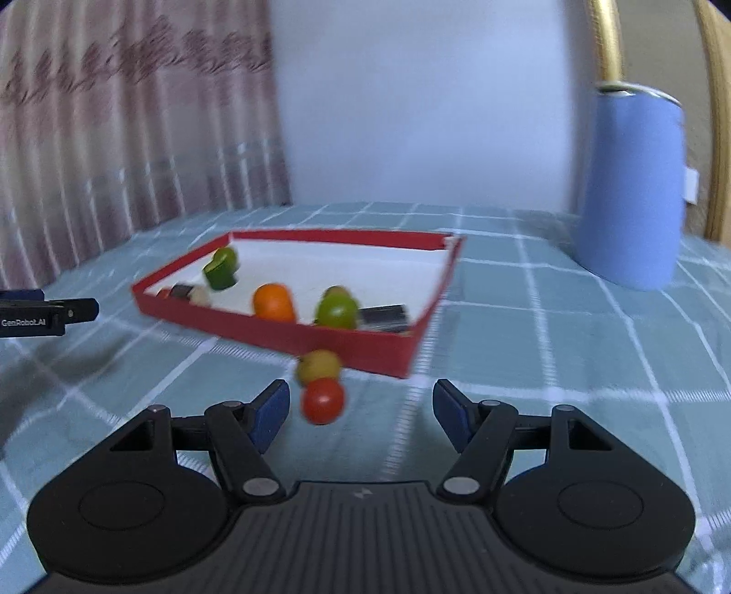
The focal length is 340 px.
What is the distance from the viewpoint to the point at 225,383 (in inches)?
8.81

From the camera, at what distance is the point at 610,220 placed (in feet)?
0.954

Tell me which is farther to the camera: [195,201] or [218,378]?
[195,201]

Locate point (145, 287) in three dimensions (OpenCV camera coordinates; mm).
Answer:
(-245, -19, 333)

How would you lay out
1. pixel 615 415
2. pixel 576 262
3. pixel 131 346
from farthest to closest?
pixel 576 262 > pixel 131 346 > pixel 615 415

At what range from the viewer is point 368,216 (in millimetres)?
571

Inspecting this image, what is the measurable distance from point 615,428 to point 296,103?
1419 millimetres

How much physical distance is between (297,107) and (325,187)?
360 mm

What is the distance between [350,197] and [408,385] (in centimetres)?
114.2

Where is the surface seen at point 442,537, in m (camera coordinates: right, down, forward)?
(0.013, 0.037, 0.044)

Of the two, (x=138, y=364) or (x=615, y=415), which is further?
(x=138, y=364)

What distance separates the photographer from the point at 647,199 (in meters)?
0.250

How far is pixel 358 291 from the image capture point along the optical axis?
323 millimetres

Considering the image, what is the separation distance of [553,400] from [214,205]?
1282 millimetres

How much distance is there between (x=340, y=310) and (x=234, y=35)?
1.382m

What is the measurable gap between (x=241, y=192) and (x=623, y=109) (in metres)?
1.330

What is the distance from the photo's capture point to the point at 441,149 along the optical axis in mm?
986

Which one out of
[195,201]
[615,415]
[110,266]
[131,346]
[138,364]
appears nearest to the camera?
[615,415]

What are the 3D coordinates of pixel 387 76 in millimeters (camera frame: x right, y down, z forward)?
(86, -755, 956)

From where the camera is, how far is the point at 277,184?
1.396 metres

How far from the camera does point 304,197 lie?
1379mm

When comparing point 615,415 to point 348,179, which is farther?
point 348,179

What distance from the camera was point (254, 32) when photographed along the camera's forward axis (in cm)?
105.5
